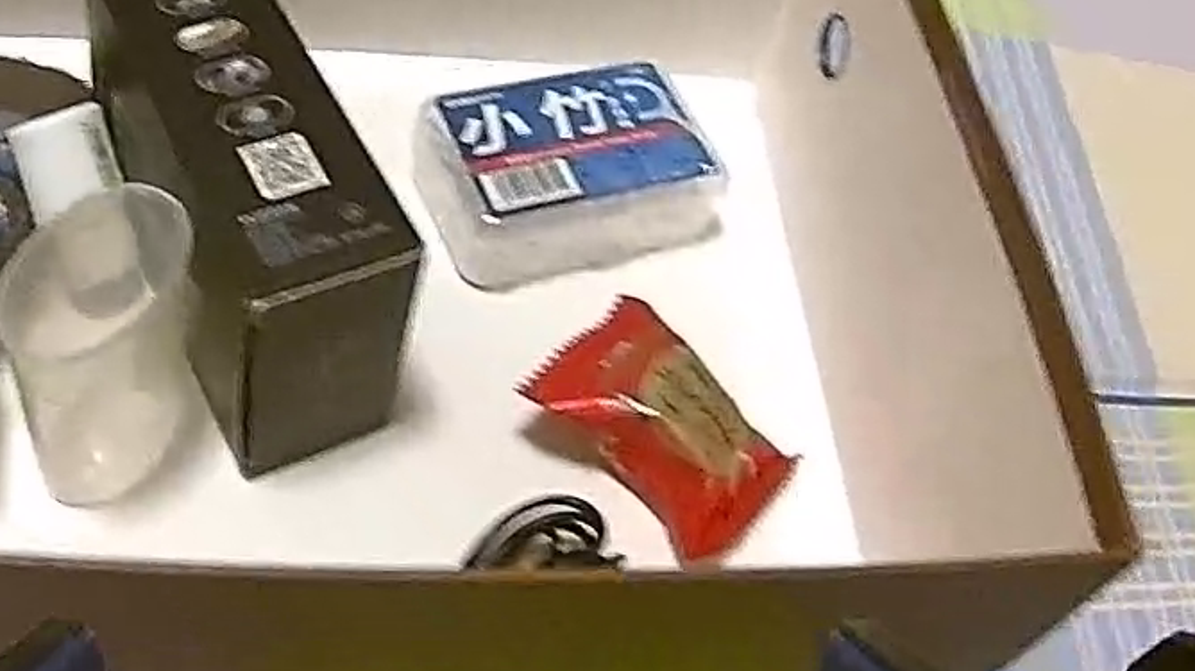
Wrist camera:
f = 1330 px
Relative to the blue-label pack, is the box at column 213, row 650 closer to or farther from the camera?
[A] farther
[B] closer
B

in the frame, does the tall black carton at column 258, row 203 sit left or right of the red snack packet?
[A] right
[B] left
B

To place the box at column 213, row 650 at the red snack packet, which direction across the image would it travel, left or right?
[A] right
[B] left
A

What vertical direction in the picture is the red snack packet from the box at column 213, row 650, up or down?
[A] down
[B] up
B

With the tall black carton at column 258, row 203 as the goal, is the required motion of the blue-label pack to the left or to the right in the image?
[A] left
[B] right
A

